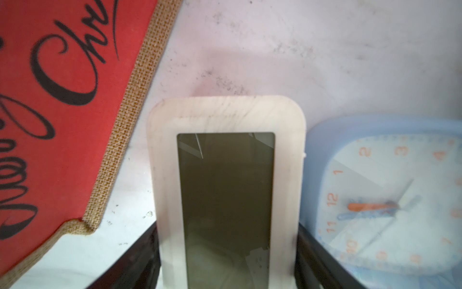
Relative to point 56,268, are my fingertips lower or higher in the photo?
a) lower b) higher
b) higher

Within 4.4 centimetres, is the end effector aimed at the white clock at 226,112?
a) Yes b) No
b) No

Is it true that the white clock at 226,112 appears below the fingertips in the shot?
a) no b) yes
a) no

